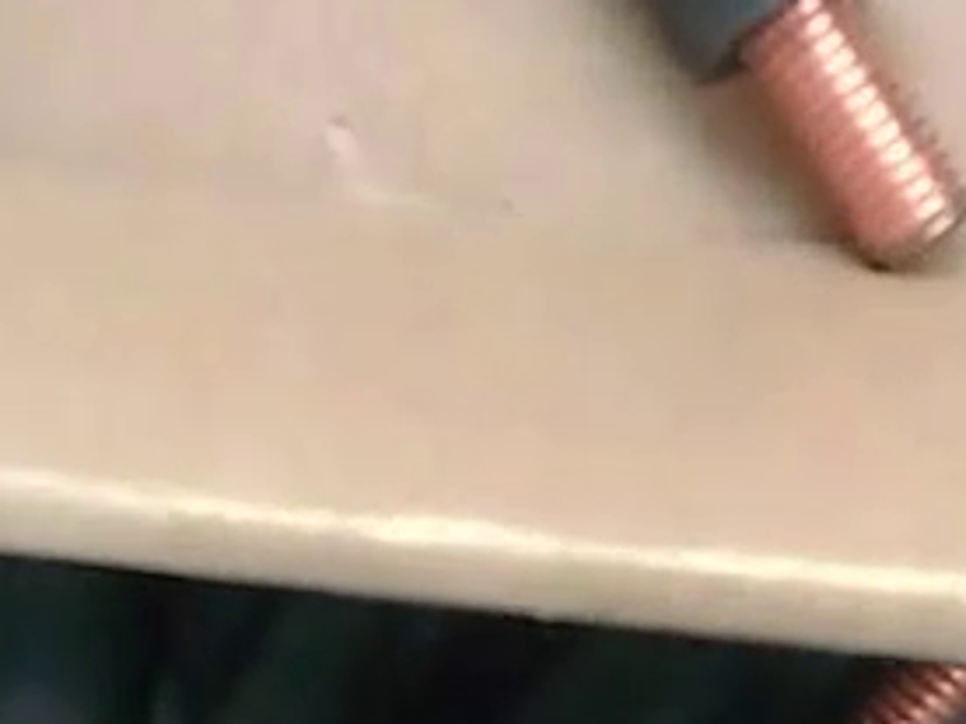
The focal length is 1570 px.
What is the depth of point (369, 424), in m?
0.09
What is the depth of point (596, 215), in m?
0.13
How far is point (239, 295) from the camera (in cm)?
10.7
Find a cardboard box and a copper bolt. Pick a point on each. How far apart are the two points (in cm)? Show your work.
Cardboard box: pixel (197, 176), depth ≈ 13.2 cm
Copper bolt: pixel (852, 124), depth ≈ 11.4 cm
Gap across the image ≈ 5.2 cm
Depth gap = 13.2 - 11.4 = 1.8 cm
Distance = sqrt(gap across the image^2 + depth gap^2) = sqrt(5.2^2 + 1.8^2) = 5.5 cm
